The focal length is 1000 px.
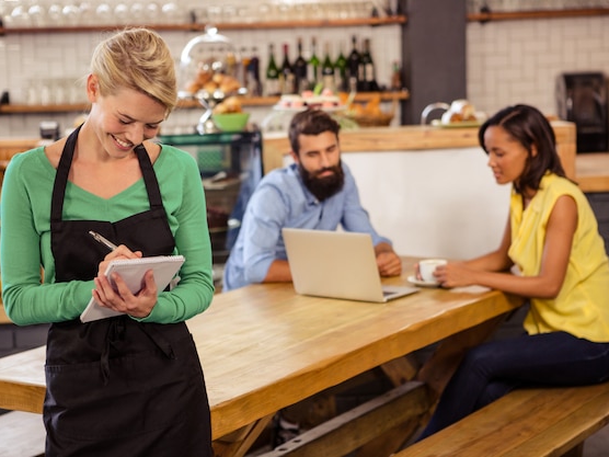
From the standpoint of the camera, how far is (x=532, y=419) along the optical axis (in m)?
3.24

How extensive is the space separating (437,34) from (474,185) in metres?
2.87

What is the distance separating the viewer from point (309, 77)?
26.6ft

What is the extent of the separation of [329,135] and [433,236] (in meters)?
1.40

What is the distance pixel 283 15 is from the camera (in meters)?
7.93

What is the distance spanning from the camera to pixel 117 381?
2054mm

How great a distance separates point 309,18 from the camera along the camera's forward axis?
26.0ft

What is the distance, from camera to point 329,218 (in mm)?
4070

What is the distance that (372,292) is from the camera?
3323 millimetres

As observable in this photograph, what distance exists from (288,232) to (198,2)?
5101 mm

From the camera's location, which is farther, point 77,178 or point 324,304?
point 324,304

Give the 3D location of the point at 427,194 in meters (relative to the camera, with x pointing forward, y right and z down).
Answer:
(5.02, 0.62, -0.17)

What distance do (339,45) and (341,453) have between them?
203 inches

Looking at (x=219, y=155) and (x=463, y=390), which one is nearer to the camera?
(x=463, y=390)

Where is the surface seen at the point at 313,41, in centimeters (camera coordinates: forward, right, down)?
(797, 7, -150)

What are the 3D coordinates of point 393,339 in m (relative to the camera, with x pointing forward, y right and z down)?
(2.96, 0.27, 0.33)

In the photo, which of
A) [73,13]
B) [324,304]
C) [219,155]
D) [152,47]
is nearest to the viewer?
[152,47]

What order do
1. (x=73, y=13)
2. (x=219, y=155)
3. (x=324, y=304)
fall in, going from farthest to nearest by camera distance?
1. (x=73, y=13)
2. (x=219, y=155)
3. (x=324, y=304)

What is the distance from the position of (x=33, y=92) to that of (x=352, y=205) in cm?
436

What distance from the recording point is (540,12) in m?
8.12

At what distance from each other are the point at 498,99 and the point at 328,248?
5496 mm

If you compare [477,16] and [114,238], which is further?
[477,16]

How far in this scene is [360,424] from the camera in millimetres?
3627
